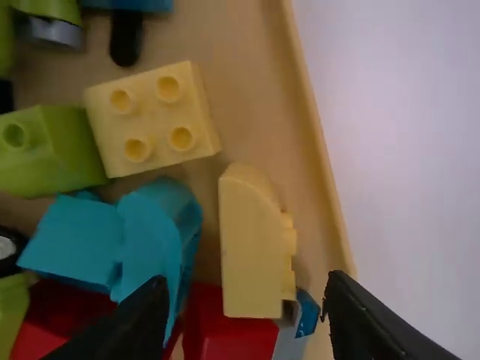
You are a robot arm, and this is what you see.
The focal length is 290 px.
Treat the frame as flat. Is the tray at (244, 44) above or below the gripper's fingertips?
above
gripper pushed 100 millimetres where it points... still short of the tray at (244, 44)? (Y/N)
N
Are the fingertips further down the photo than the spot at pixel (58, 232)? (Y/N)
Y
